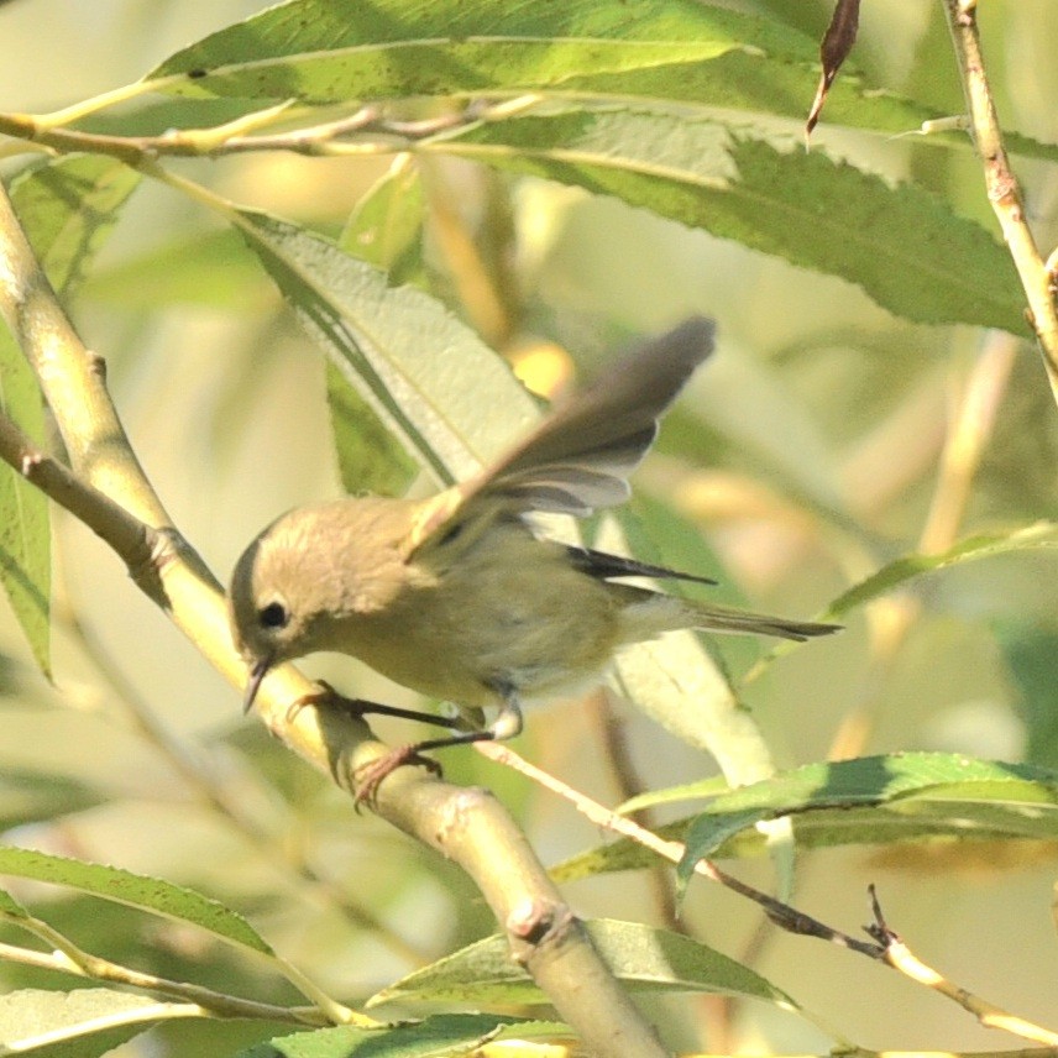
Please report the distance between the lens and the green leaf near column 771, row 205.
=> It's 40.8 cm away.
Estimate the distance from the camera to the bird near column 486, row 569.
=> Approximately 46.8 cm.
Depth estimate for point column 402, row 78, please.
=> Approximately 38.8 cm.
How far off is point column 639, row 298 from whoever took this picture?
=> Depth: 58.9 cm.
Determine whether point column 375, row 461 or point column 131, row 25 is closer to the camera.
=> Should be point column 375, row 461.
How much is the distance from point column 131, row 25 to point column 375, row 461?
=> Looks like 20.7 cm.
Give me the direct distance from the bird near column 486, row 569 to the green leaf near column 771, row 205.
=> They're about 9.6 cm apart.
